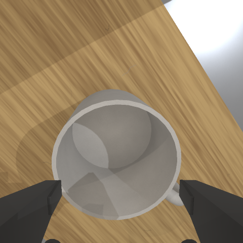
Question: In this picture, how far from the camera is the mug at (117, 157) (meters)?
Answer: 0.222

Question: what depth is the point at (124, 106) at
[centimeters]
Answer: 21.0

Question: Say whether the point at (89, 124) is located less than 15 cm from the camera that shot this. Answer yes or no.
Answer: no

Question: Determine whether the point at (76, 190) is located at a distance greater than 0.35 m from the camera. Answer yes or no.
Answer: no

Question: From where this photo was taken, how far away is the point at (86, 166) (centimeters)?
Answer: 20.7

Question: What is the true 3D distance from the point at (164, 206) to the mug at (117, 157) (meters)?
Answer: 0.090

